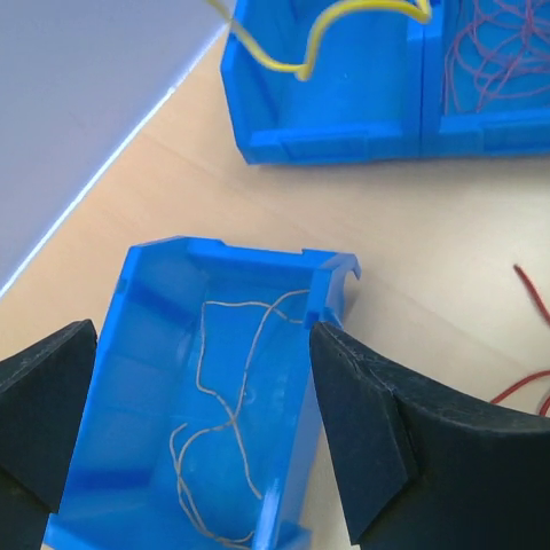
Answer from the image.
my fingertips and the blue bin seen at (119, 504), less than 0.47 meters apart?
yes

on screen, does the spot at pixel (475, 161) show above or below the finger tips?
above

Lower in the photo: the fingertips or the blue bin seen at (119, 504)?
the blue bin seen at (119, 504)

